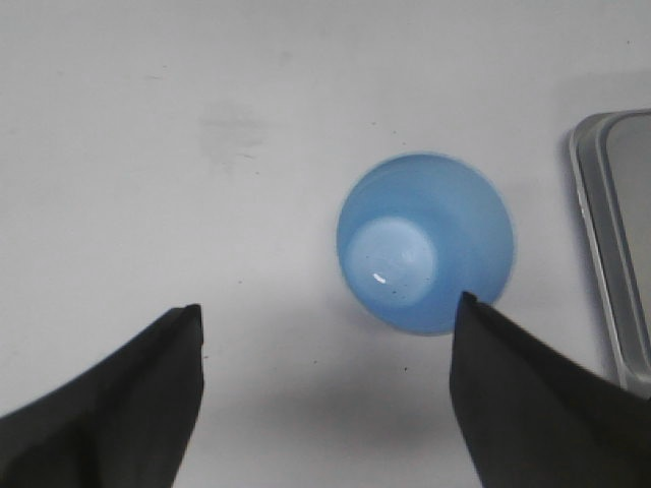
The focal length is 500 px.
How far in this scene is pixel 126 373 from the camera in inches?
3.23

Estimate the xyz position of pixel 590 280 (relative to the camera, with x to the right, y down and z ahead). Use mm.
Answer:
(151, 33, 287)

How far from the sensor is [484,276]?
0.758ft

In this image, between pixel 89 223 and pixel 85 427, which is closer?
pixel 85 427

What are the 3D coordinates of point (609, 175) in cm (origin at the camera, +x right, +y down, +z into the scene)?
(14.8, -2.4, 26.3)

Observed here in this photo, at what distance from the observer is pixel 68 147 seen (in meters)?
0.288

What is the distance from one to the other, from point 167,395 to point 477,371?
6.1cm

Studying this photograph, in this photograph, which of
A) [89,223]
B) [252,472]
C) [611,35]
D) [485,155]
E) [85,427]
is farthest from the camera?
[611,35]

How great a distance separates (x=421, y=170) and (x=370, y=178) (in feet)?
0.080

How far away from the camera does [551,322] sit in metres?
0.280

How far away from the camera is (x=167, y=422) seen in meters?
0.093

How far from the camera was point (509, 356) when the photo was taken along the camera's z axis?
0.090 metres

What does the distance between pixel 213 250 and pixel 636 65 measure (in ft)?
0.933

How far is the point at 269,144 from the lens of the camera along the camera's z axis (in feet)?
0.968

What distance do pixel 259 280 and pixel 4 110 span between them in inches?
7.02

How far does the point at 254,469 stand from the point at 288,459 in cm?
1.8

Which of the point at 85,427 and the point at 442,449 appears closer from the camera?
the point at 85,427

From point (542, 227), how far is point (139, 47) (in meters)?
0.263

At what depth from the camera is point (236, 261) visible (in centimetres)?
27.9

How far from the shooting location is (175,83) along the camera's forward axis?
300 mm

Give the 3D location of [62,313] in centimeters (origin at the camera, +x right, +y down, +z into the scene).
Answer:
(-14.1, 4.9, 26.8)

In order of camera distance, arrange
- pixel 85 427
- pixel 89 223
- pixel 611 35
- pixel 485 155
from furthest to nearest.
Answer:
pixel 611 35
pixel 485 155
pixel 89 223
pixel 85 427

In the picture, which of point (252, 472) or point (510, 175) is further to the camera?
point (510, 175)
